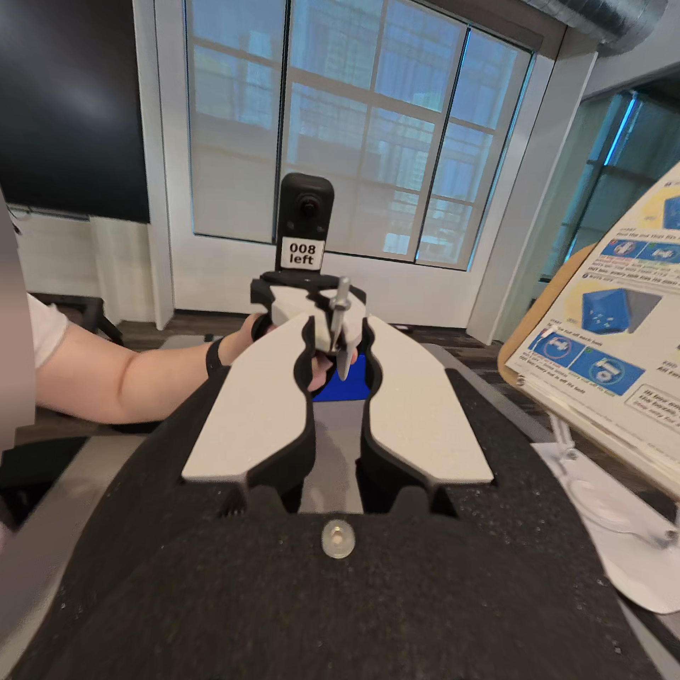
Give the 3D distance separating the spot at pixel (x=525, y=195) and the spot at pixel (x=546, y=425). 237 cm
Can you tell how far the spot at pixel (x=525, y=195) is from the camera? 294 cm
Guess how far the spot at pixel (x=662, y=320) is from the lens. 31 cm
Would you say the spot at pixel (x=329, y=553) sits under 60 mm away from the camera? yes
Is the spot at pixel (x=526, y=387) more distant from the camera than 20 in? no
